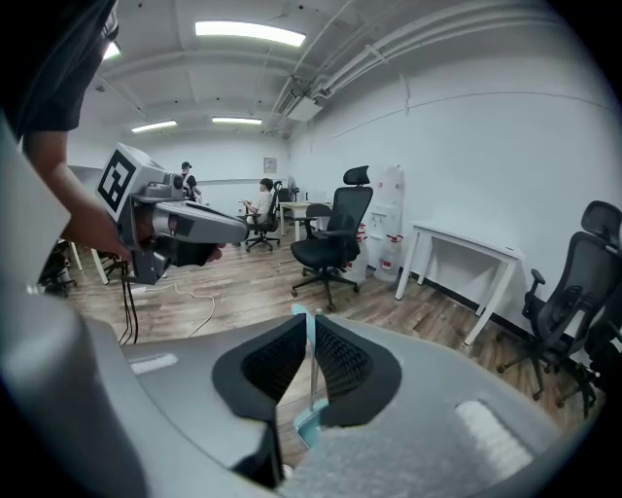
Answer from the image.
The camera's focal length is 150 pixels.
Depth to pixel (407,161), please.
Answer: 139.0 centimeters
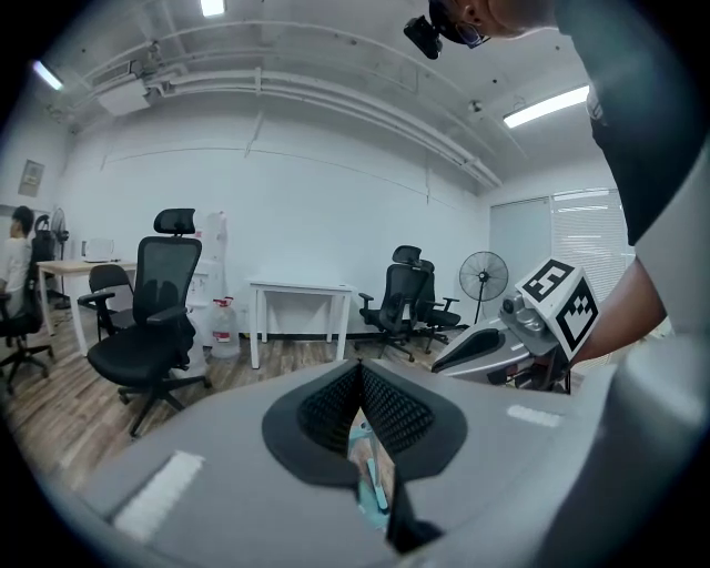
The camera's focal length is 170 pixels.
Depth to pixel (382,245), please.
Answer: 199.0 centimeters
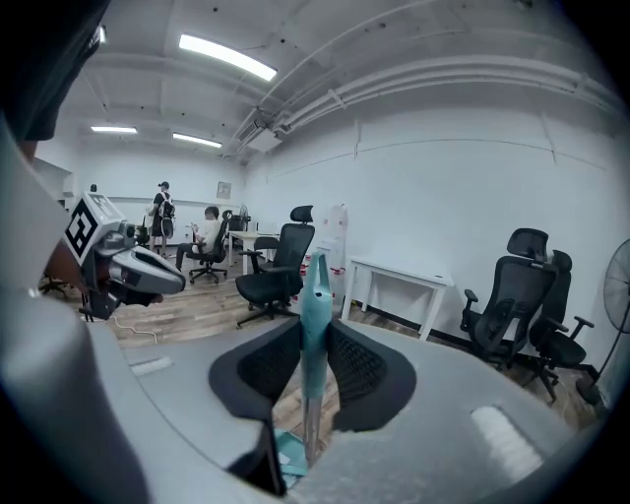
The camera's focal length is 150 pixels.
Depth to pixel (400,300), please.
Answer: 148.0 centimeters
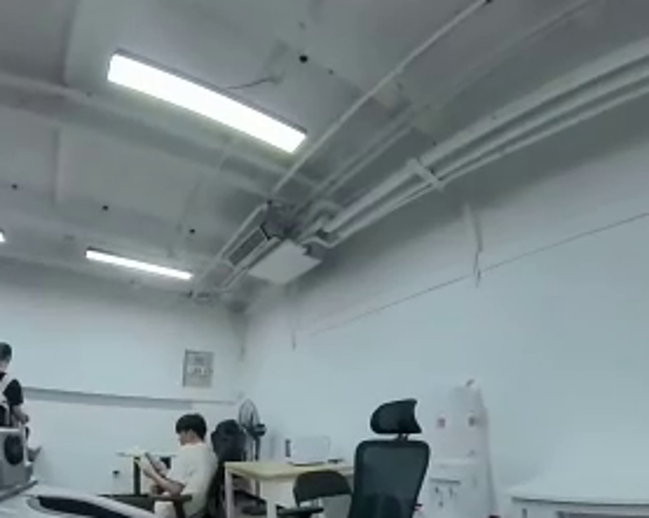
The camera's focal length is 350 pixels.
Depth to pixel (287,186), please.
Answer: 351.7 centimeters
